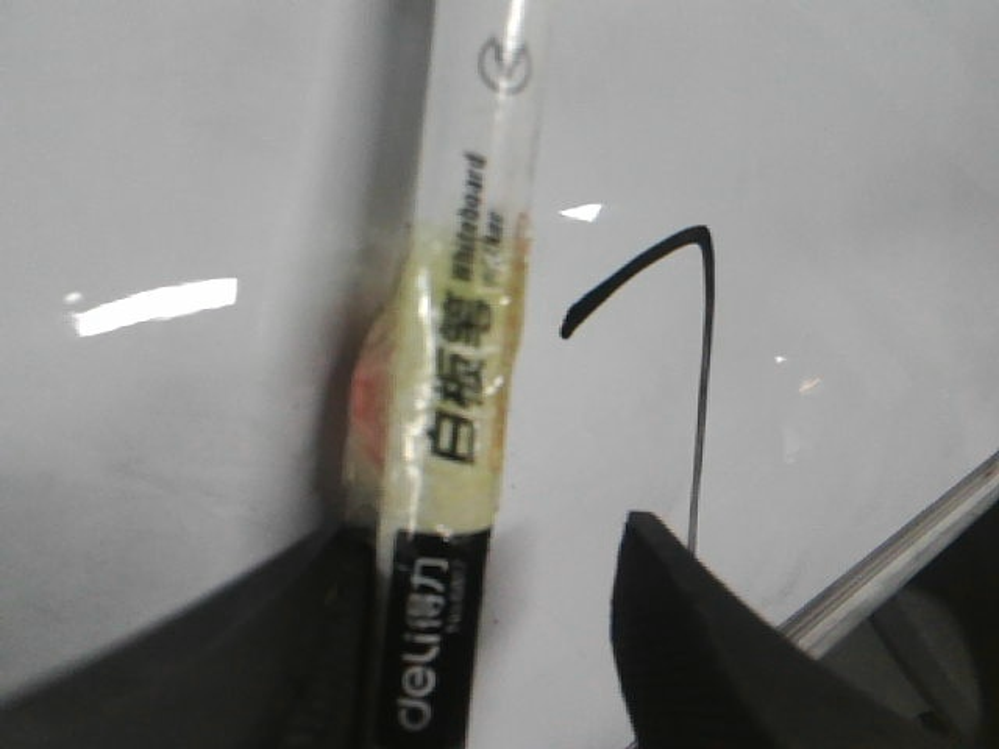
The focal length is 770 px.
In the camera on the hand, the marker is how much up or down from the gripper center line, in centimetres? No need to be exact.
4 up

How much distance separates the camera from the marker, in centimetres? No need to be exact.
9

